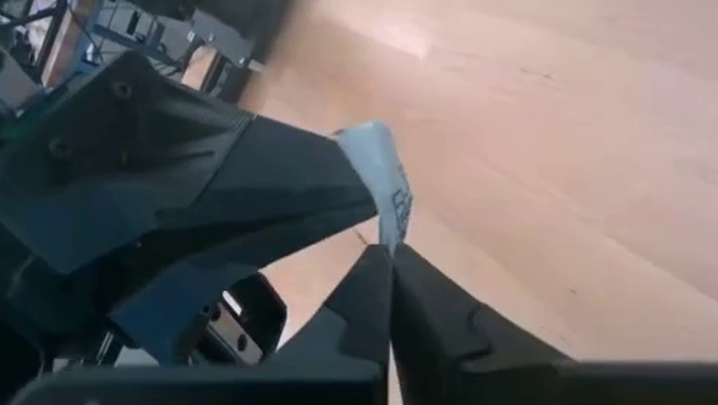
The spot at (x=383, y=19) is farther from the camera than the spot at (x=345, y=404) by 15 in.
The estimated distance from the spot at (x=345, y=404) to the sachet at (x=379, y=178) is 3 in.
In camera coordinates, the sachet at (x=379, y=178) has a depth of 4 in.
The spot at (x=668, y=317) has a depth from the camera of 9 in.
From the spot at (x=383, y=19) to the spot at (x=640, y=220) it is 11 in.
